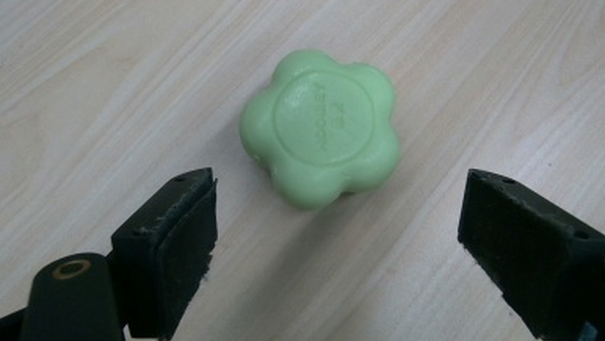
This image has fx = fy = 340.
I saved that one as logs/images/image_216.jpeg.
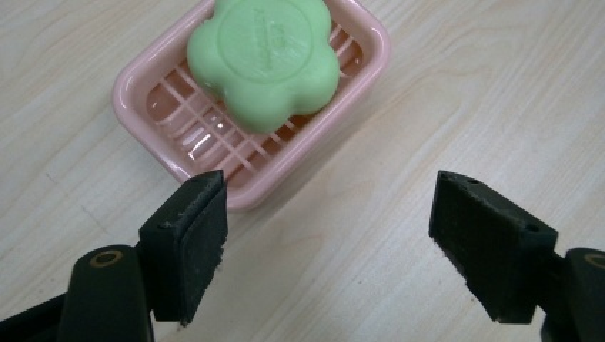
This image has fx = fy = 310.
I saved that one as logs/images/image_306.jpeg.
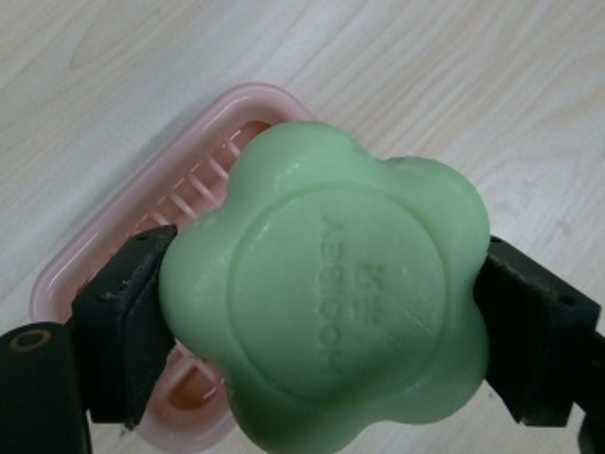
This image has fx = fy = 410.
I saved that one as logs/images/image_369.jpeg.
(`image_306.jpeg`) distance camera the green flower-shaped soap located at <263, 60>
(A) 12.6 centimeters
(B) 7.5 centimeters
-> A
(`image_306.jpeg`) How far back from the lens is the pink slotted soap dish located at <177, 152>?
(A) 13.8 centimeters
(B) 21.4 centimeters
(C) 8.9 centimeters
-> A
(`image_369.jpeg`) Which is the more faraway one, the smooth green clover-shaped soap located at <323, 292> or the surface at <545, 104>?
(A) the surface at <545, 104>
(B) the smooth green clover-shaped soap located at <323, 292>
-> A
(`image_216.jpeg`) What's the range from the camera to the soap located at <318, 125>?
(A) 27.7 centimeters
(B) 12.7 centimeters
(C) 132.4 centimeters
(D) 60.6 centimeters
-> B
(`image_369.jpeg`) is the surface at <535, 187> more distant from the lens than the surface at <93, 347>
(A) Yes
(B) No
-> A
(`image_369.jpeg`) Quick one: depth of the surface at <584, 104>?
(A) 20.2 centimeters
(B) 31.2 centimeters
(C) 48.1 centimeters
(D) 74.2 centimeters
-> A
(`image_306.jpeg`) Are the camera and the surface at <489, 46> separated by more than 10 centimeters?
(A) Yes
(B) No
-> A
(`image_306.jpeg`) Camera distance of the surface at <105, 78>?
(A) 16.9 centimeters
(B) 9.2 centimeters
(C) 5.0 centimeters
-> A
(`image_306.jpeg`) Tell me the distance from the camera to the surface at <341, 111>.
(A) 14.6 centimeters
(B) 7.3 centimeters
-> A
